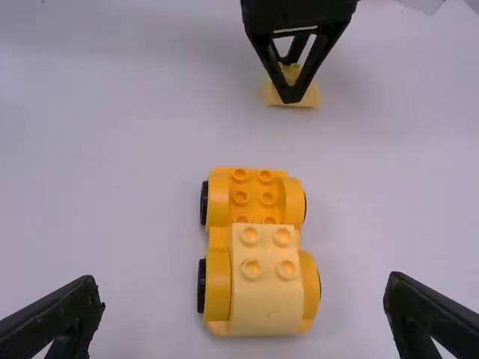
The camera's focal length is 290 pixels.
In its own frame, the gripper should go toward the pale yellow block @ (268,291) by 1.2 cm to the right and 2.7 cm down.
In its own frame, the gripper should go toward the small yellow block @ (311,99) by 6.2 cm to the right and 2.6 cm up.
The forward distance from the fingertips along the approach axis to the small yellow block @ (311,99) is 19.6 cm.
